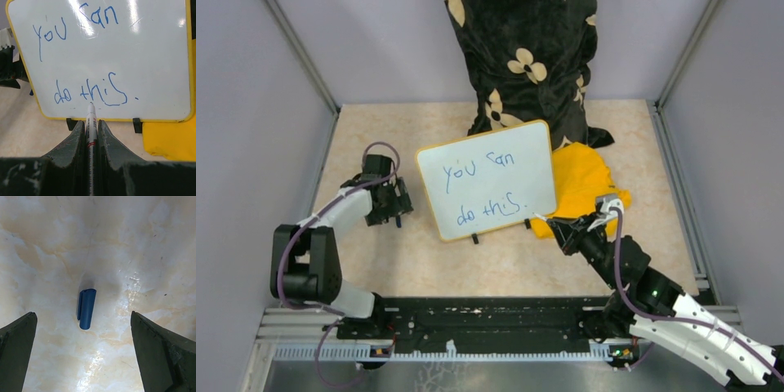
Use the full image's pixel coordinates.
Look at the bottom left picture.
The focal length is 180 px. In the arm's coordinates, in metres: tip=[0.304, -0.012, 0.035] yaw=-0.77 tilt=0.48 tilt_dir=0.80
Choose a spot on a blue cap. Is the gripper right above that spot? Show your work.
Blue cap: pixel (86, 306)
Spot straight below the gripper: (83, 307)
Offset right in the picture ≈ 0.003 m
Offset up in the picture ≈ 0.001 m
Picture right, in the arm's axes = (cos(yaw), sin(yaw)) = (cos(-0.77), sin(-0.77)) = (0.718, -0.696)
Picture up, in the arm's axes = (-sin(yaw), cos(yaw)) = (0.696, 0.718)
Move = offset right × picture right + offset up × picture up = 0.003 × (0.718, -0.696) + 0.001 × (0.696, 0.718) = (0.003, -0.001) m
Goal = tip + move = (0.304, -0.012) + (0.003, -0.001) = (0.307, -0.013) m
Length of the move = √(0.003² + (-0.001)²) = 0.003 m
Lined up (within 0.02 m)? 0.003 < 0.02, so yes
